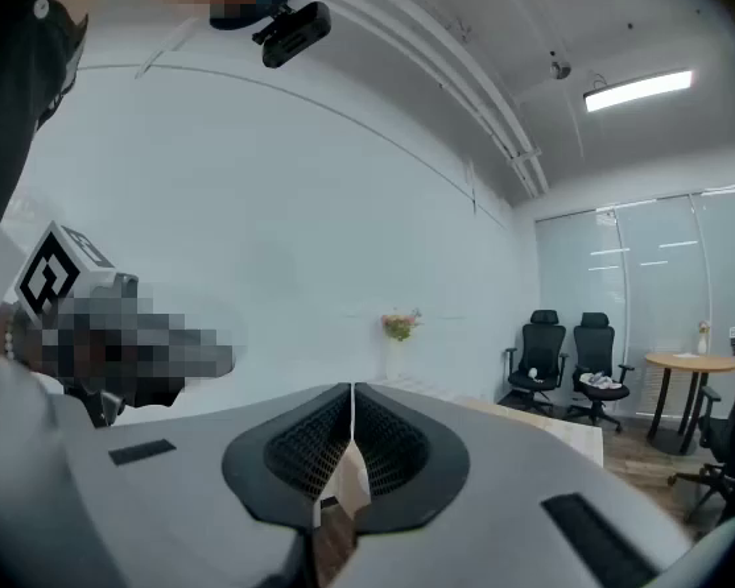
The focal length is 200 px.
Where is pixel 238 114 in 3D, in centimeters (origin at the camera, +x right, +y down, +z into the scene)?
(-55.8, -78.2, 57.4)

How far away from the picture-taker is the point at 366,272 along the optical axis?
37.01 inches

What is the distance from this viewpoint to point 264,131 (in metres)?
0.649

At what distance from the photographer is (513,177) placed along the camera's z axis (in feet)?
7.191

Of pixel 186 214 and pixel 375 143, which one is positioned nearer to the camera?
pixel 186 214

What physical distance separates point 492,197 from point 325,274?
2.144 metres

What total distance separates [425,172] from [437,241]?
505mm

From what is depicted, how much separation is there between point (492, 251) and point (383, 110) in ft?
5.111

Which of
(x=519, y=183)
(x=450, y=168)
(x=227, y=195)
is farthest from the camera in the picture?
(x=519, y=183)

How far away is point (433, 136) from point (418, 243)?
1030 millimetres

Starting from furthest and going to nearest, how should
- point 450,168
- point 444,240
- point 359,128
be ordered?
point 450,168 → point 444,240 → point 359,128

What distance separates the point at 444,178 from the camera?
1.337 meters

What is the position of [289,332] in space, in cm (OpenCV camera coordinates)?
(-30.2, 15.4, 73.8)

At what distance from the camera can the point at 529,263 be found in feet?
6.859

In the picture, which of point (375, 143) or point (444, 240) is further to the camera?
point (444, 240)

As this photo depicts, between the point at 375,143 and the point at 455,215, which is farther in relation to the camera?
the point at 455,215

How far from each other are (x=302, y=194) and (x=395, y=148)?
733 millimetres

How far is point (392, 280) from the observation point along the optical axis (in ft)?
3.371

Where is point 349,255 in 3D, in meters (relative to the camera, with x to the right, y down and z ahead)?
(-0.084, -0.177, 0.888)

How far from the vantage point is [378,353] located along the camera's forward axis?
97.1 centimetres

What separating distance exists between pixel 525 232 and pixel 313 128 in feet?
8.756

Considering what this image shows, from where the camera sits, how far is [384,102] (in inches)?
41.13

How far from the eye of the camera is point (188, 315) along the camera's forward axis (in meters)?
0.537
